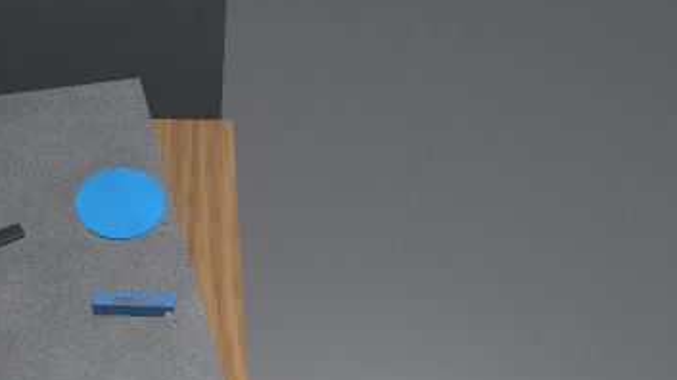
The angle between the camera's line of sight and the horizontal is 52 degrees.
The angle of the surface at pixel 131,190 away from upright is 90 degrees.
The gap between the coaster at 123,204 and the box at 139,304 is 8.2 cm.
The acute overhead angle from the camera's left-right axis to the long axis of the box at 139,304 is 3 degrees.
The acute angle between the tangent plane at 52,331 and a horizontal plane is 0 degrees.
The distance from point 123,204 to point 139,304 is 14.7 cm.
